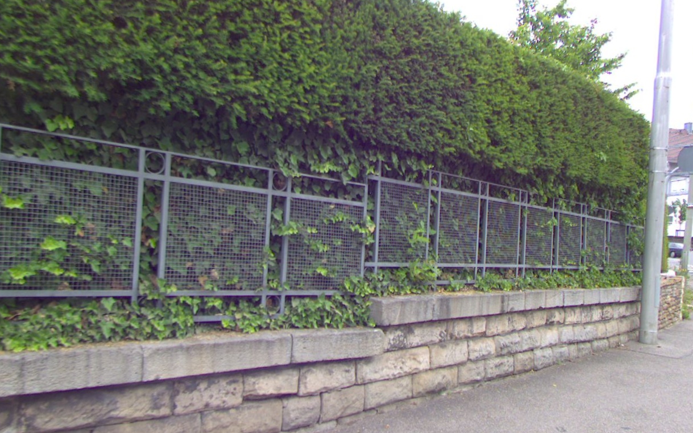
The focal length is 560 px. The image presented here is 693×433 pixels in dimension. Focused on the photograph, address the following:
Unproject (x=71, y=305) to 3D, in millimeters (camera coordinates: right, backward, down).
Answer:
(-1444, -2901, 448)

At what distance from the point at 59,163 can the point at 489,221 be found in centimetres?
415

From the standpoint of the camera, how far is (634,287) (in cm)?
801

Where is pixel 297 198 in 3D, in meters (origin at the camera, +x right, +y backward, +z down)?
(-0.34, -3.97, -0.12)

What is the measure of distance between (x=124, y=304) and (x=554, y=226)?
190 inches

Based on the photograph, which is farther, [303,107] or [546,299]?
[546,299]

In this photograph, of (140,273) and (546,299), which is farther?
(546,299)

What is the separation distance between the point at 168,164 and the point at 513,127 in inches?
139

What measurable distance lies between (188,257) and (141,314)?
45cm

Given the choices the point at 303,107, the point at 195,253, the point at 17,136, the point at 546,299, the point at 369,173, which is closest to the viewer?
the point at 17,136

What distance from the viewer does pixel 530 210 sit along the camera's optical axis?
20.7 ft

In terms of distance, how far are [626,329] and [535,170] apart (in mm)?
3206

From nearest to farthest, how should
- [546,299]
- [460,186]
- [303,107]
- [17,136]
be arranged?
[17,136] < [303,107] < [460,186] < [546,299]

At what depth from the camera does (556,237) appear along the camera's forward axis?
6831 mm

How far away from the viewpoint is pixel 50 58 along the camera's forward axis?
2.75 m

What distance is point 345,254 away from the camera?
13.8 feet

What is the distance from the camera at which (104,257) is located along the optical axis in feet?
9.87

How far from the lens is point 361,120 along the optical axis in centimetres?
415

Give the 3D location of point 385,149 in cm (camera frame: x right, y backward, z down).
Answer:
(30, -444, -50)

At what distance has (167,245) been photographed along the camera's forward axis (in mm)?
3330

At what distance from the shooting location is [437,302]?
4598 mm

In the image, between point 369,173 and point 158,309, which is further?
point 369,173

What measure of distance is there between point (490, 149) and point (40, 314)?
4002 millimetres
